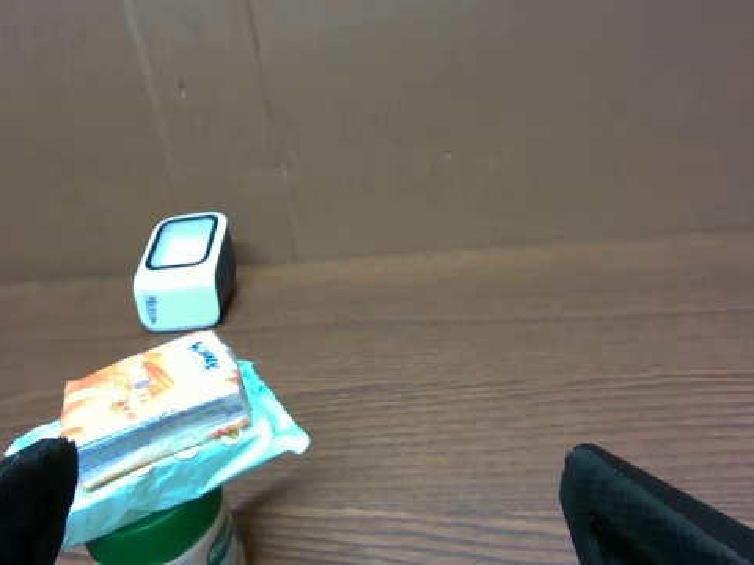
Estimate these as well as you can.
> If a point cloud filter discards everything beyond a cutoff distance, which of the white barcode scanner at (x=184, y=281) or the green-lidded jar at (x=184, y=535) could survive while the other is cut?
The green-lidded jar
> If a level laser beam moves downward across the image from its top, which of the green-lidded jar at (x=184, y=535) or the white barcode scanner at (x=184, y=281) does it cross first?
The white barcode scanner
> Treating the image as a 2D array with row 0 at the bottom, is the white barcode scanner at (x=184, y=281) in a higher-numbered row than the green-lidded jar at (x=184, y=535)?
Yes
